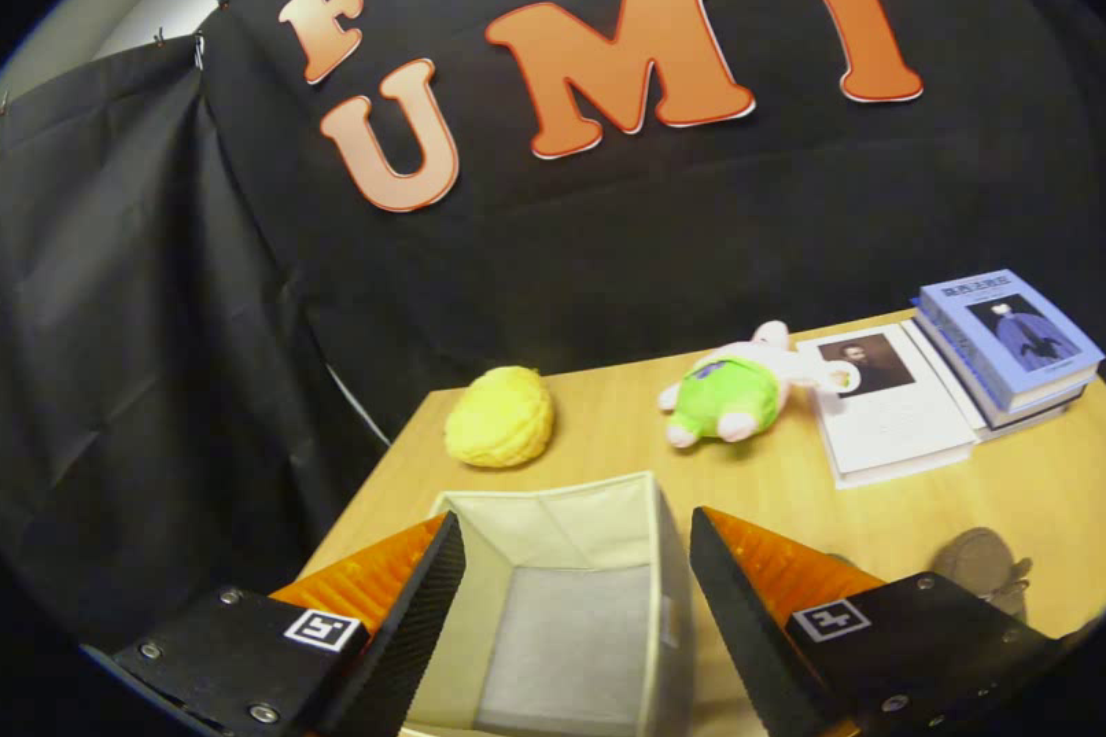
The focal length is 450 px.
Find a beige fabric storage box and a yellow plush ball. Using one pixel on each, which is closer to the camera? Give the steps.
Beige fabric storage box: at (630, 522), depth ≈ 32.8 cm
Yellow plush ball: at (501, 415), depth ≈ 58.9 cm
Depths: 32.8 < 58.9
Closer: beige fabric storage box
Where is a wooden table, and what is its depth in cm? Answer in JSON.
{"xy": [917, 505], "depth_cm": 31.8}
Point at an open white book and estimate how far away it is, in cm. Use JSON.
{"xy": [891, 402], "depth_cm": 42.2}
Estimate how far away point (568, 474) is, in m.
0.570
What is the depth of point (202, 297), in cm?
76.3
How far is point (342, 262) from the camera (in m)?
0.936
